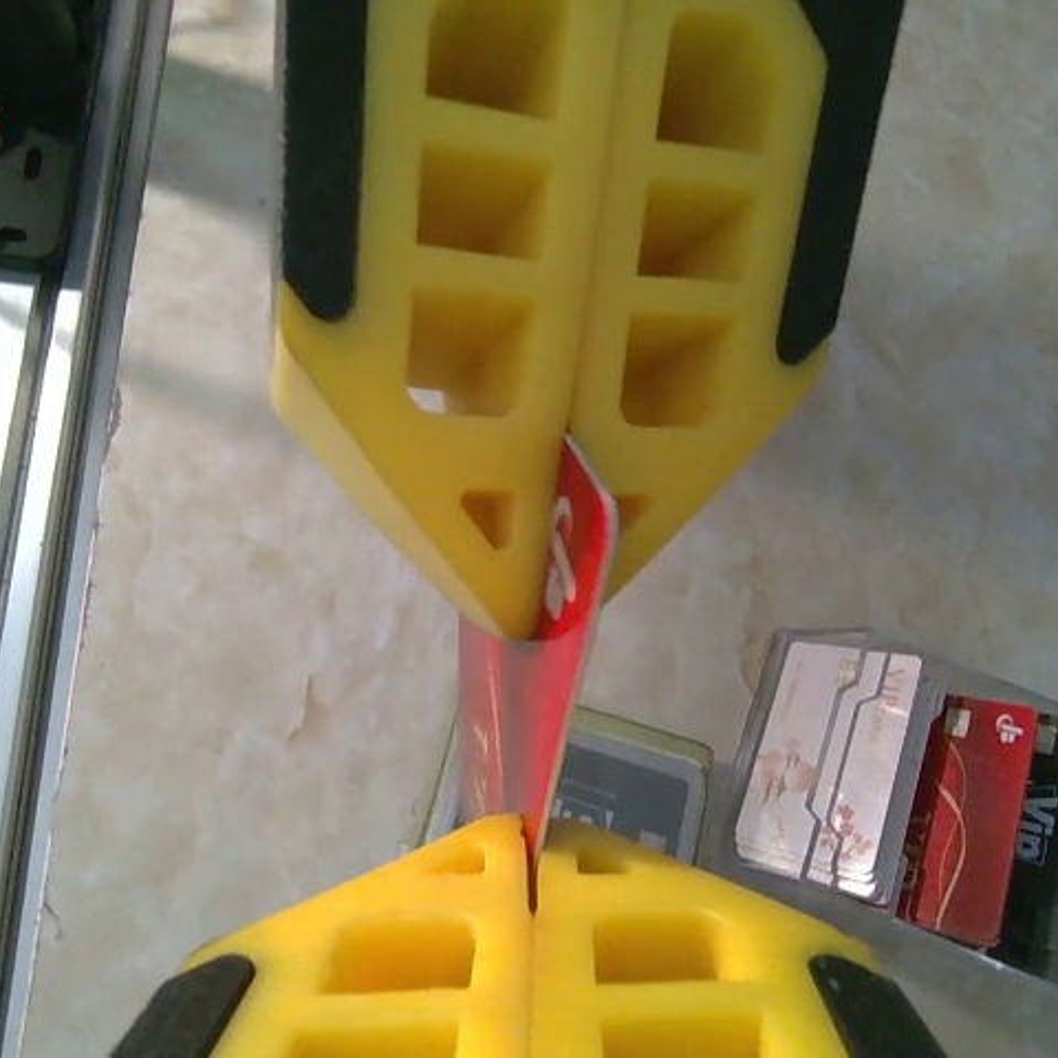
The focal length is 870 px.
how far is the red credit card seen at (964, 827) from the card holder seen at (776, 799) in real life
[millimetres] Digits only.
66

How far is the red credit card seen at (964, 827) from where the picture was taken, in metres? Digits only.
0.312

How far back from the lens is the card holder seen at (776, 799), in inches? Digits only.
13.3

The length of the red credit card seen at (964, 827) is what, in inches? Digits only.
3.4

